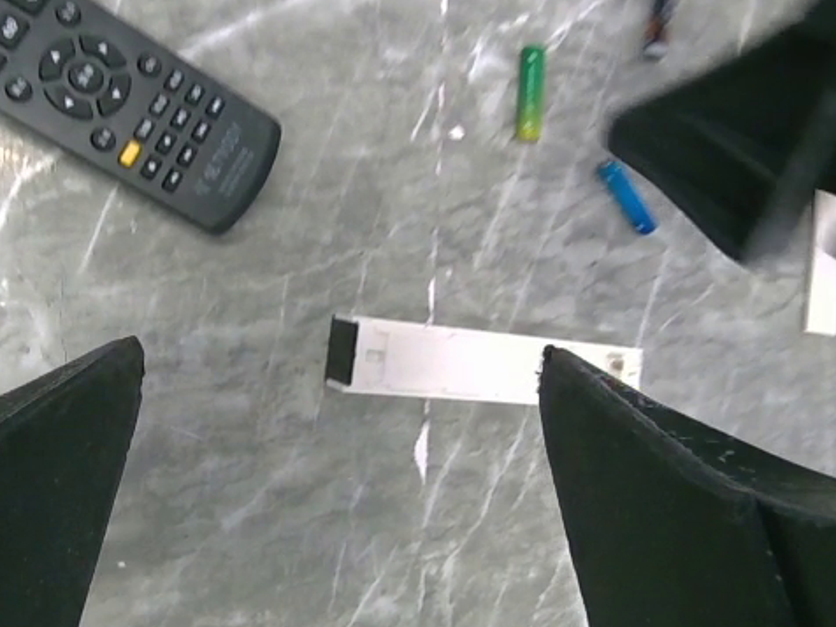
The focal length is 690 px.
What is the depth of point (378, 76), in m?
0.287
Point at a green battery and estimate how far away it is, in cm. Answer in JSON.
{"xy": [531, 79], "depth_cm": 31.3}
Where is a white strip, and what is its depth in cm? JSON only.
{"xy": [406, 360], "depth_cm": 26.9}
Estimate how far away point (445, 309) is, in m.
0.303
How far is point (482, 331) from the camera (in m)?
0.311
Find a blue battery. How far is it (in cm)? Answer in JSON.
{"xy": [647, 229], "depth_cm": 34.1}
